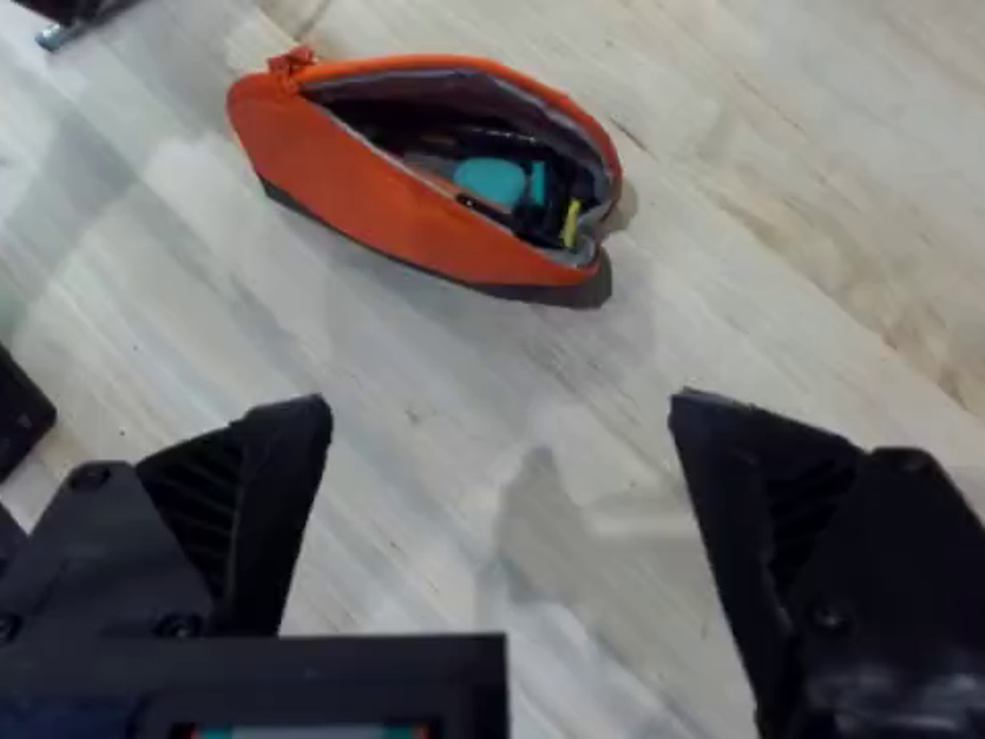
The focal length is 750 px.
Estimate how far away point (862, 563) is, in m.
0.12
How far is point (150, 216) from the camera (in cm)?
50.0
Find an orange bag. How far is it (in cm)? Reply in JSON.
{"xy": [460, 237], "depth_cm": 37.4}
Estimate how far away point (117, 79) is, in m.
0.52
